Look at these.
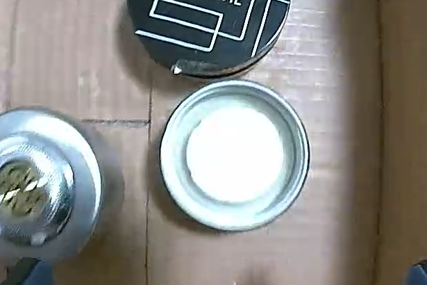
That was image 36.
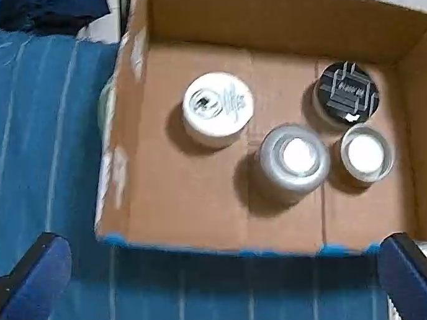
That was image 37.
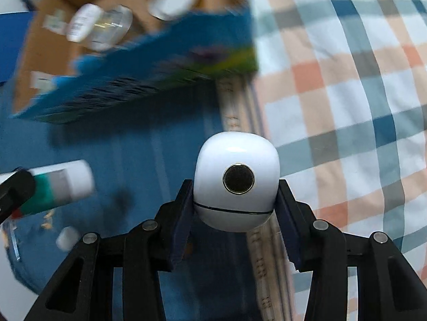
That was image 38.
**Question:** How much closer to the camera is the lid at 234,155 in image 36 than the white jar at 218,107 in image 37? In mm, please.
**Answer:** 188 mm

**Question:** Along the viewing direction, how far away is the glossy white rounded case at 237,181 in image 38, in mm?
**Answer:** 103 mm

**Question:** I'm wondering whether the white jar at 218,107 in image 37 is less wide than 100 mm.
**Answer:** yes

